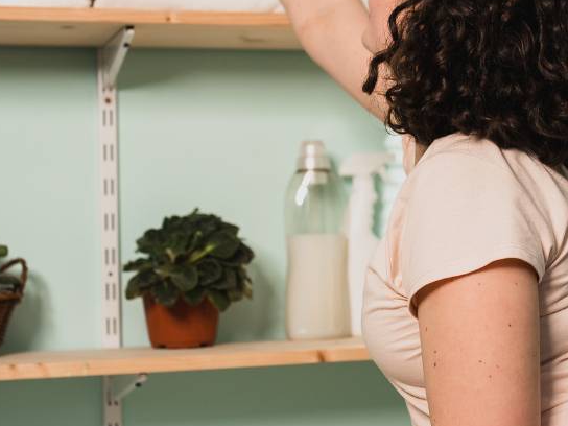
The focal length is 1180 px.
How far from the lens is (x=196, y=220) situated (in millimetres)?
1702

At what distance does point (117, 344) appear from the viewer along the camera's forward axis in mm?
1800

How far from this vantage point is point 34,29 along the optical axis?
1.64m

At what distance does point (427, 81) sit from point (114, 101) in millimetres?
910

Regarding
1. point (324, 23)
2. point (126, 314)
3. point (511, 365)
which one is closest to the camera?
point (511, 365)

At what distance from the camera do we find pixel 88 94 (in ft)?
5.95

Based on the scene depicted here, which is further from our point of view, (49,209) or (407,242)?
(49,209)

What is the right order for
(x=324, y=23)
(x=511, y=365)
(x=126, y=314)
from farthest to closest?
(x=126, y=314) > (x=324, y=23) > (x=511, y=365)

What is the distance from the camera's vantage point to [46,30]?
1656 mm

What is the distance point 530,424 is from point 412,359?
0.49 feet

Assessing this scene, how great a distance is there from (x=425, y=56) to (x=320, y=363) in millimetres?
1042

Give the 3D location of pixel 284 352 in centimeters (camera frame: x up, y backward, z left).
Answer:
(-19, -164, 0)

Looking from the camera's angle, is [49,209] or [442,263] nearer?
[442,263]

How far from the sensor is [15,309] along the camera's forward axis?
172 centimetres

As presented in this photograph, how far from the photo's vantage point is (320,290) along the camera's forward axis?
71.0 inches

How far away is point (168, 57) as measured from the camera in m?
1.86

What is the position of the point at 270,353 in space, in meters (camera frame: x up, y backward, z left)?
(-0.19, -1.63, 0.02)

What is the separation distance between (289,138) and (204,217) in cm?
29

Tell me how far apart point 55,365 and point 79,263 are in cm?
30

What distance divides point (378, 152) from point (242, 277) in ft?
1.22

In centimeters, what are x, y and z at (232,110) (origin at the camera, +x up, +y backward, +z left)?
(17, -190, 8)

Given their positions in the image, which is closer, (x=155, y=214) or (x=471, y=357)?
(x=471, y=357)

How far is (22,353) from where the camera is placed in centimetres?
172
